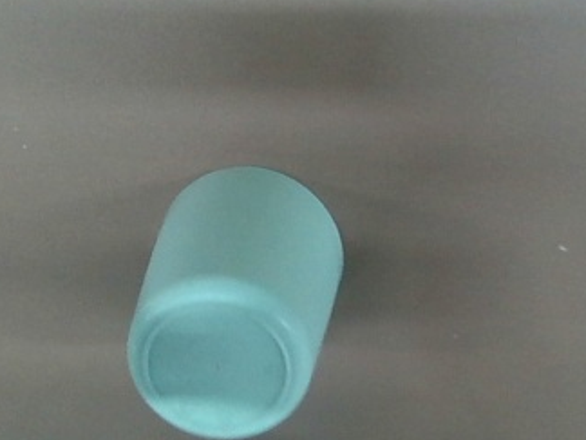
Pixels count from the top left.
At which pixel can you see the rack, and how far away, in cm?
Can't see any rack

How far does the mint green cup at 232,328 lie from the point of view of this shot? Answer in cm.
20.5 cm

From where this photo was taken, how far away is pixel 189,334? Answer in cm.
20.7 cm

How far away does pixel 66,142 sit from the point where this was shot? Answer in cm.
27.5 cm

